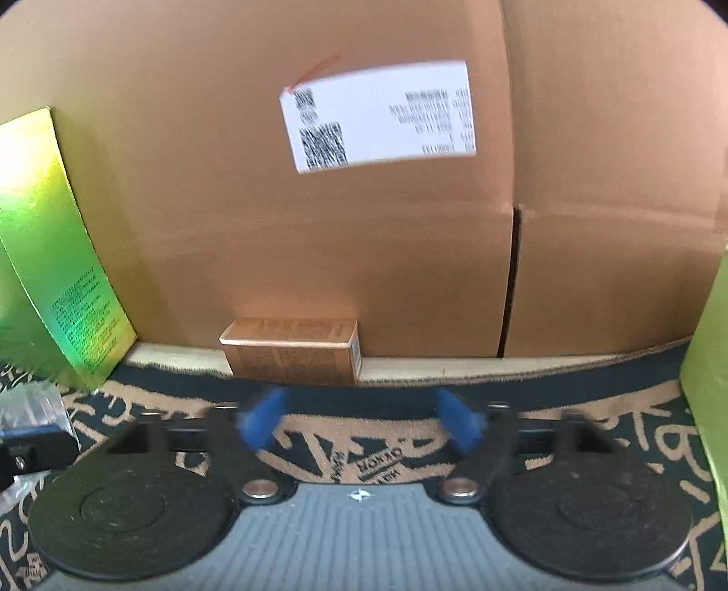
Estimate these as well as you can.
Q: Is pixel (170, 288) or pixel (247, 71) the nearer one? Use a full sentence.
A: Between pixel (170, 288) and pixel (247, 71), the one that comes first in depth is pixel (247, 71).
Q: Find the distance between pixel (448, 287) and the camera. Give it in mm. No need to be exact. Use a full sentence.
A: From the lens, pixel (448, 287) is about 169 millimeters away.
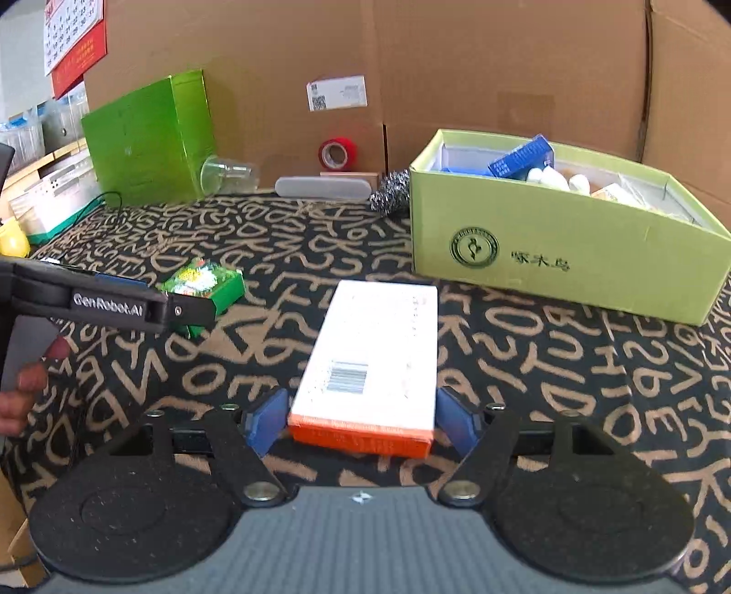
Q: Is pixel (320, 453) or pixel (465, 380) the nearer one? Use a full sentence.
A: Between pixel (320, 453) and pixel (465, 380), the one that comes first in depth is pixel (320, 453).
Q: Find the distance between pixel (268, 335) and the camera. Give it in mm. No need to be exact. Use a full sentence.
A: From the lens, pixel (268, 335) is about 222 millimeters away.
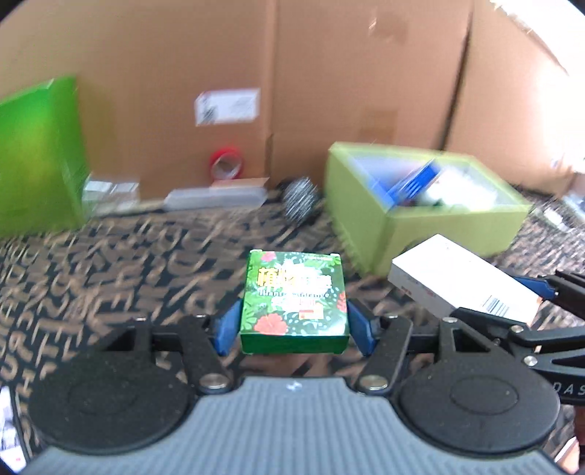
Q: Is pixel (262, 25) or pixel (490, 299) the nearer one? Use a full sentence.
A: Between pixel (262, 25) and pixel (490, 299), the one that comes first in depth is pixel (490, 299).
Q: Find the distance between pixel (332, 206) and the camera. Give it in mm. No need to be exact. Use a full sentence.
A: From the lens, pixel (332, 206) is about 360 millimeters away.
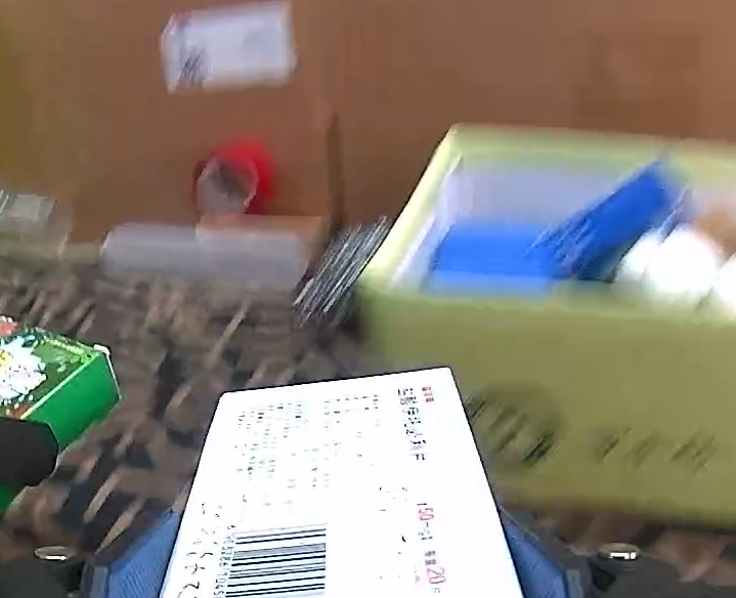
Q: Is pixel (337, 56) or pixel (587, 438) the nearer one? Use a full sentence.
A: Between pixel (337, 56) and pixel (587, 438), the one that comes first in depth is pixel (587, 438).
Q: Find the distance between pixel (5, 337) and the camera. Give it in mm. No need to be exact. Use a full sentence.
A: From the lens, pixel (5, 337) is about 225 millimeters away.
